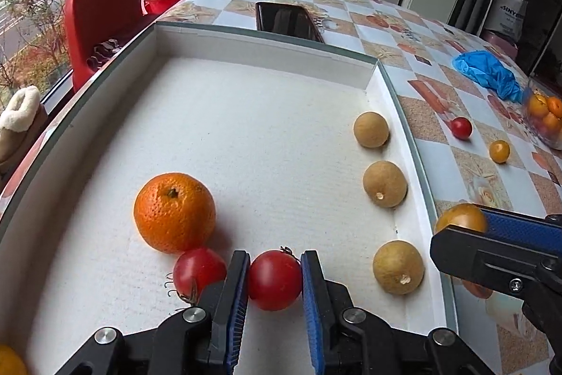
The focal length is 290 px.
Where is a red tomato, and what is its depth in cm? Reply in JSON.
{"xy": [275, 279], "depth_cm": 10.8}
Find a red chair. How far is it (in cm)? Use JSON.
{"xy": [97, 12], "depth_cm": 63.3}
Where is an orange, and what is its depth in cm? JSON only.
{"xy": [174, 211], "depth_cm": 11.5}
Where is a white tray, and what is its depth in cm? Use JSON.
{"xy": [263, 47], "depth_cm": 24.1}
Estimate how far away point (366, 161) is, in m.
0.20
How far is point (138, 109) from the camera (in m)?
0.19
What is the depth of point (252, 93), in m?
0.23
